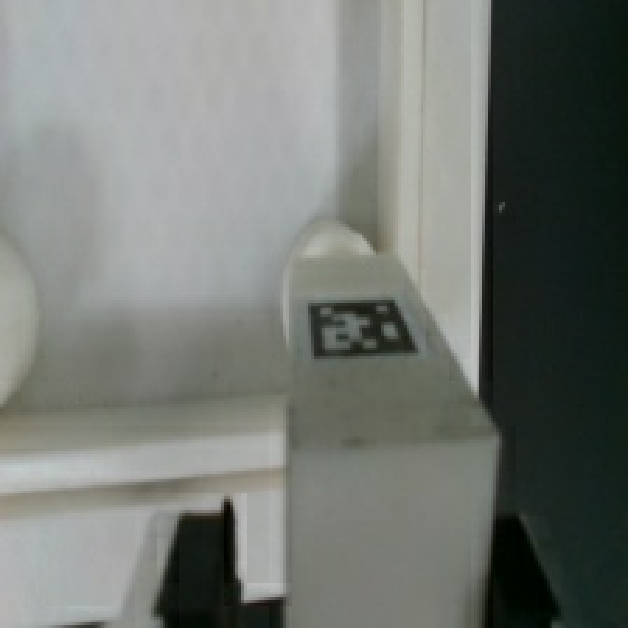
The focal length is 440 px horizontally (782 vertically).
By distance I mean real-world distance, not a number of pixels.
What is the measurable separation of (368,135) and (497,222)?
0.06 m

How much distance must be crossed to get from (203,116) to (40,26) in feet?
0.17

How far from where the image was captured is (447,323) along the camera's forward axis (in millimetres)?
142

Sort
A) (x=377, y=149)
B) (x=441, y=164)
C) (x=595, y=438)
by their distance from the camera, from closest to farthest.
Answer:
(x=441, y=164) → (x=377, y=149) → (x=595, y=438)

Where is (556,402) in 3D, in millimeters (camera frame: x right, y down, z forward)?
(98, 22, 183)

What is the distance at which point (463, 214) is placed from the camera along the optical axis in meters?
0.14

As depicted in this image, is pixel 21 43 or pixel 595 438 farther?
pixel 595 438

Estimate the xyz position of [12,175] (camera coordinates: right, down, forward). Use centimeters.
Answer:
(-10.0, -2.5, 14.5)

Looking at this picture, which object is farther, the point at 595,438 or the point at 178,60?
the point at 595,438

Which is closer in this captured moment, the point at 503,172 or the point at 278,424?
the point at 278,424

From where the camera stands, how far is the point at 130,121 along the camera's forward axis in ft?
0.49

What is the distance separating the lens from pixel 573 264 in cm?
17.9

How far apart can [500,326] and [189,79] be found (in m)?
0.13

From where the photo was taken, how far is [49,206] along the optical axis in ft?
0.48

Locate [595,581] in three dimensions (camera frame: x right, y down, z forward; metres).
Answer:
(0.121, 0.067, 0.194)

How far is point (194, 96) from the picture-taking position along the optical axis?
0.494 ft

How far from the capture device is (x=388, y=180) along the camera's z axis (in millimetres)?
149

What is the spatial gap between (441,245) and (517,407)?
2.68 inches

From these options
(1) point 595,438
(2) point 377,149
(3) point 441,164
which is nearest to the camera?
(3) point 441,164

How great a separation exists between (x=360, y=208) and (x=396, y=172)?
2.6 cm

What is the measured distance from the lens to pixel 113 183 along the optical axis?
14.9cm

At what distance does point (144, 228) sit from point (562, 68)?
0.521 feet

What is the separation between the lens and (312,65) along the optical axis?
6.10 inches
